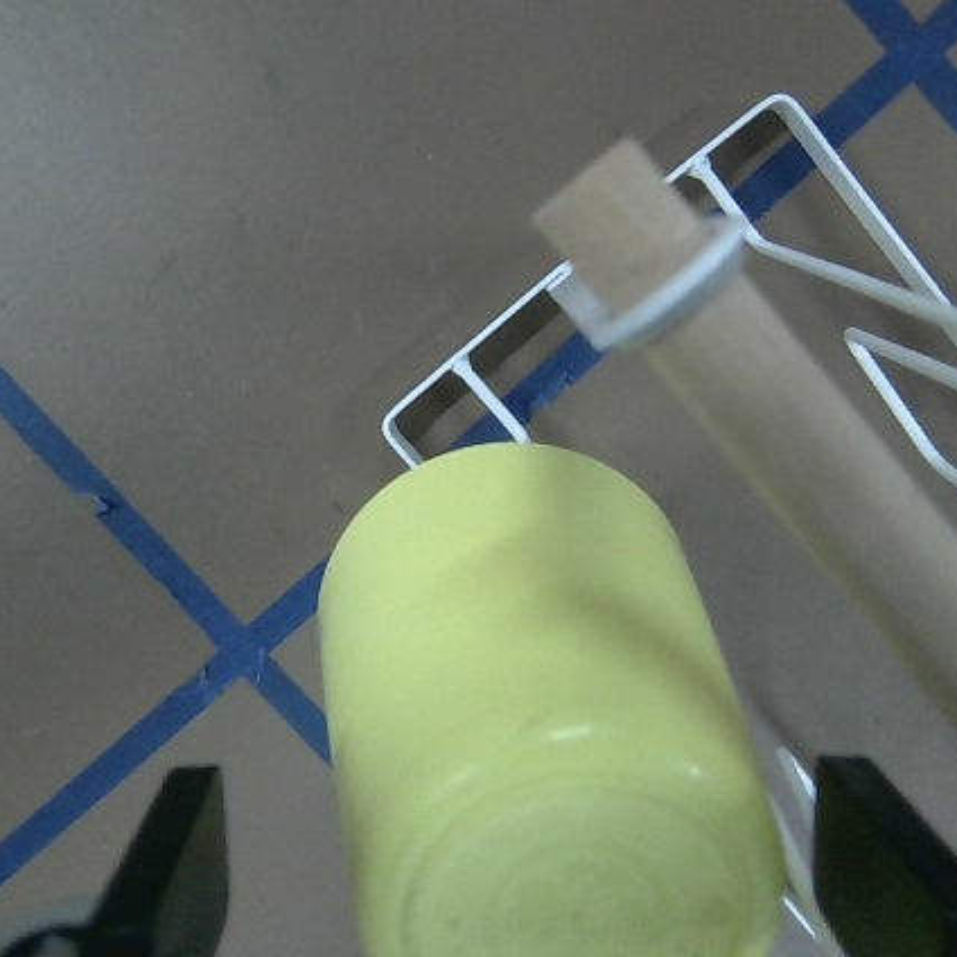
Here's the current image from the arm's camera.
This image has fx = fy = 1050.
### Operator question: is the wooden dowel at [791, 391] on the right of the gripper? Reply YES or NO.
YES

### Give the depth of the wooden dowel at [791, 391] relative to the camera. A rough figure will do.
approx. 11 centimeters

